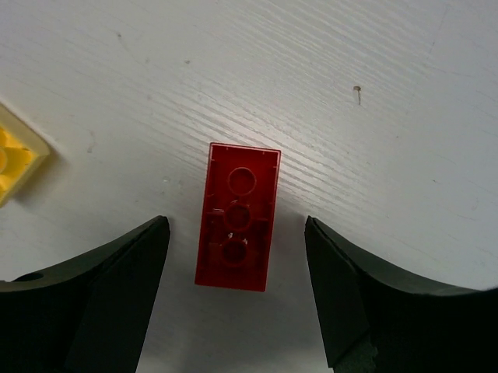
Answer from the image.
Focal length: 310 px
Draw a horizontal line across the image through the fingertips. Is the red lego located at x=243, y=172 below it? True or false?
False.
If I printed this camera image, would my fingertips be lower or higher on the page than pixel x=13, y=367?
Higher.
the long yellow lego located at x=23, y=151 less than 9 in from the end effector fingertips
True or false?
True.
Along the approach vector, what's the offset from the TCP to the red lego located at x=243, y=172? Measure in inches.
About 0.4 in.
